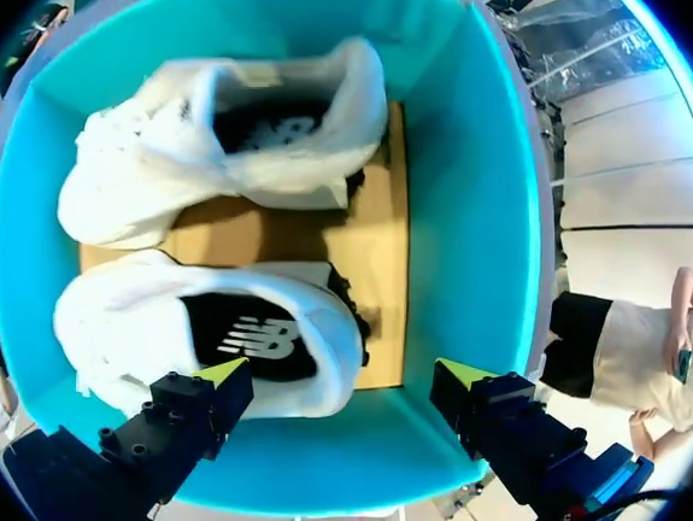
How far away from the viewer does the cardboard strip located at x=376, y=238 sit (centimeters)? A rough figure will do. Just the number.
22
I'd like to know the distance between the spot at pixel x=481, y=123 and the shoebox located at x=467, y=212. Use centimeters. A rough figure will do. Just the number.
5
Is the shoebox located at x=467, y=212 farther from the camera than the spot at pixel x=300, y=244?
No.
If you measured straight from the spot at pixel x=445, y=227 to the cardboard strip located at x=376, y=238 with a ruler, what would you get (centimeters)? A rough figure will do. Just the number.
7
